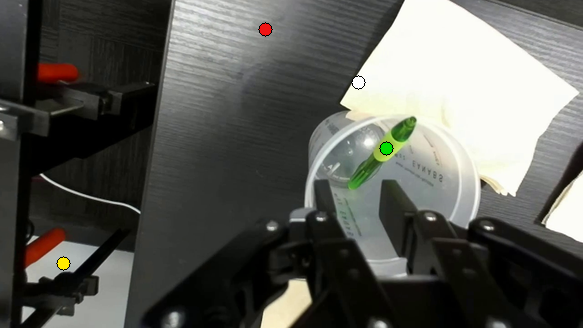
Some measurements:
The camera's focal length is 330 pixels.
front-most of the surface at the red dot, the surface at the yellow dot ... surface at the red dot
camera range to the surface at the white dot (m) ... 0.262
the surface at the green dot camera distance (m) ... 0.178
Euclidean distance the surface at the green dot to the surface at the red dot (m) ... 0.137
